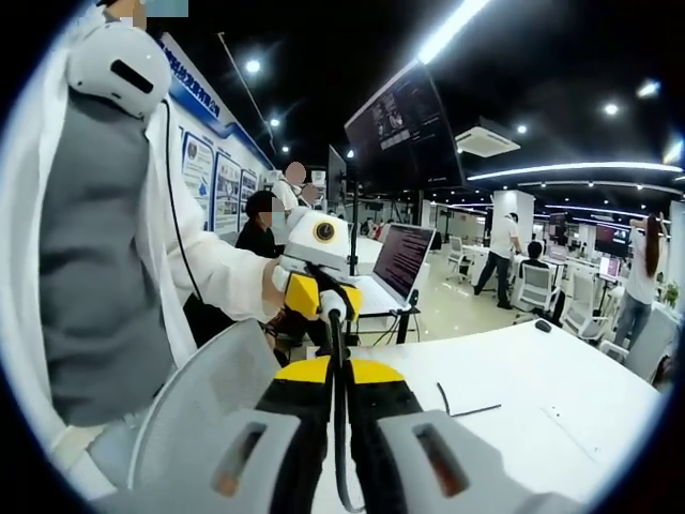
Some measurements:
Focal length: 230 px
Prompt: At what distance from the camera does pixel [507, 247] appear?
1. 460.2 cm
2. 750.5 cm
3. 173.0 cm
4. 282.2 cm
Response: 4. 282.2 cm

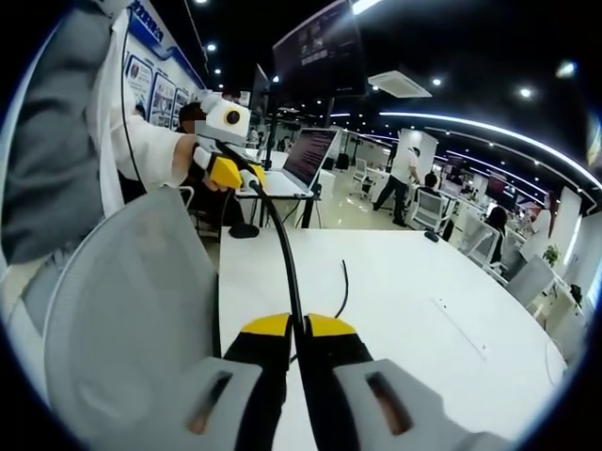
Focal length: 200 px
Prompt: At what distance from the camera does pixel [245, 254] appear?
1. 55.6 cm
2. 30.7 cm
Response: 1. 55.6 cm

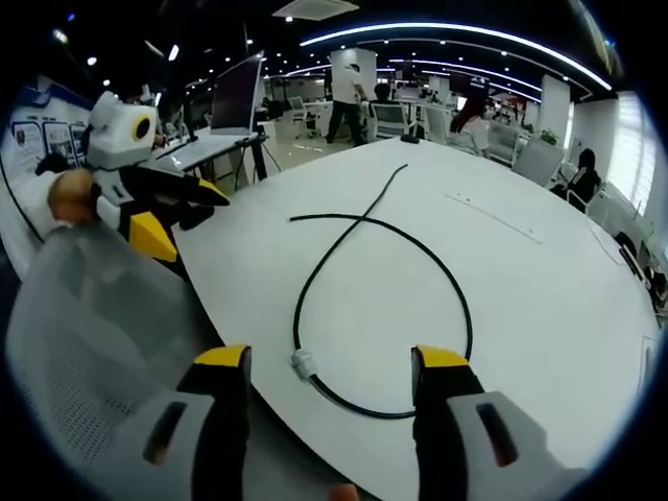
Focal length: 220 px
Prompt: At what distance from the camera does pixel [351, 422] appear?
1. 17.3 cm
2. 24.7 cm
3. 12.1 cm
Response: 1. 17.3 cm

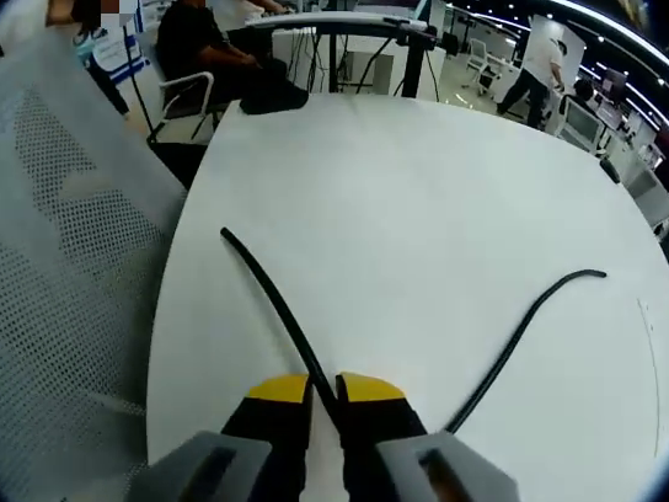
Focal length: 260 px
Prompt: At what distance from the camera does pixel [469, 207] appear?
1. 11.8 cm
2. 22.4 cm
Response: 2. 22.4 cm

